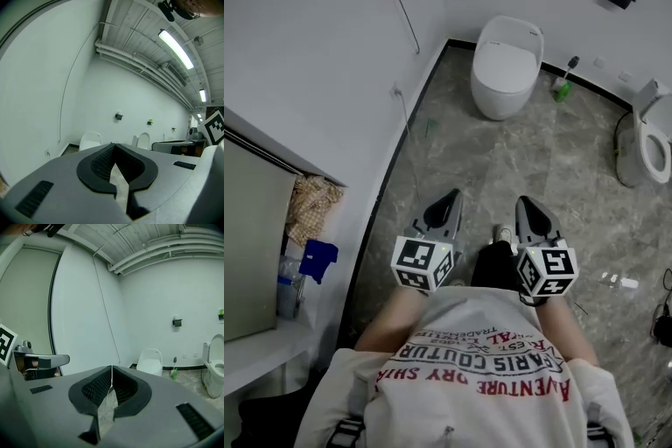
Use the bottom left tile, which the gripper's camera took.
Estimate the camera's range to the spot at (61, 304). [m]

about 0.58 m

Range to the spot at (122, 293) (m)?

about 1.64 m

Of the spot at (130, 285) and the spot at (143, 278), which sits deeper in the scene?

the spot at (130, 285)

How far does the spot at (148, 350) lie from the point of view of this shot (m)?

about 1.21 m

How much farther from the camera is the spot at (116, 316) than the spot at (150, 362) (m)?

about 0.31 m

